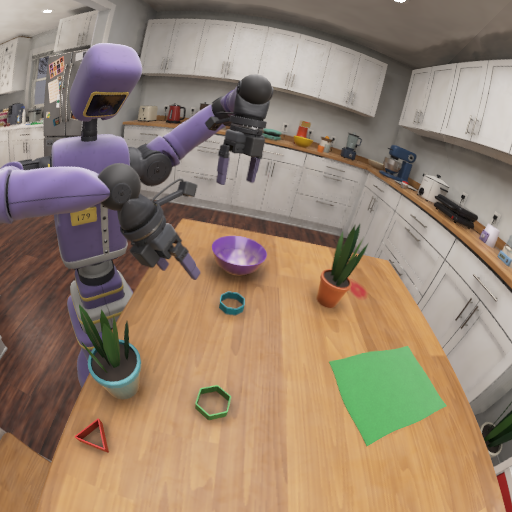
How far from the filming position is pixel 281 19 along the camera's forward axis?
2.013 meters

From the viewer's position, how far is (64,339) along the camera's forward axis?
3.554 ft

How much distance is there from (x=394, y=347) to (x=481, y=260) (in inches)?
38.88

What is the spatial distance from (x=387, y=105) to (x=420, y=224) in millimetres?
1974

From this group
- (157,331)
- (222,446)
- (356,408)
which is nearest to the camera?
(222,446)

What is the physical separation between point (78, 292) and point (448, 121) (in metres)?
2.546

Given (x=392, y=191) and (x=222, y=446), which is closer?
(x=222, y=446)

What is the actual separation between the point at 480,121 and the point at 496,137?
0.676 ft

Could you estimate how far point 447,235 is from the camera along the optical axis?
1.277 meters

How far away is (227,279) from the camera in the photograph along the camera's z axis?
66.2 centimetres

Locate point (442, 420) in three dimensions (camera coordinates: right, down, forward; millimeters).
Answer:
(408, 359, 369)

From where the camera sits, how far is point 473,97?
1.112 meters

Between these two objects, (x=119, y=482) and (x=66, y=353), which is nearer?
(x=119, y=482)

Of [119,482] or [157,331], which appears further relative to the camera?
[157,331]

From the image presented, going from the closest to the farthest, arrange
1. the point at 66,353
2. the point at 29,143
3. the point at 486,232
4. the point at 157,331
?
the point at 157,331, the point at 66,353, the point at 486,232, the point at 29,143

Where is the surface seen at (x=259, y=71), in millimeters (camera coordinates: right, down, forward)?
(37, -1936, 2192)

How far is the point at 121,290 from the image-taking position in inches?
27.81

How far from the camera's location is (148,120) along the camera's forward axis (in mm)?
2446

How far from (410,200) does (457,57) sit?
1.648 meters

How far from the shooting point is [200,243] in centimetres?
78.5

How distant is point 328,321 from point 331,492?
0.400 metres

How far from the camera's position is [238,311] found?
1.828 feet

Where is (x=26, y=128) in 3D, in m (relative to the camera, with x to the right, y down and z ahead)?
(-3.060, -1.700, 2.107)
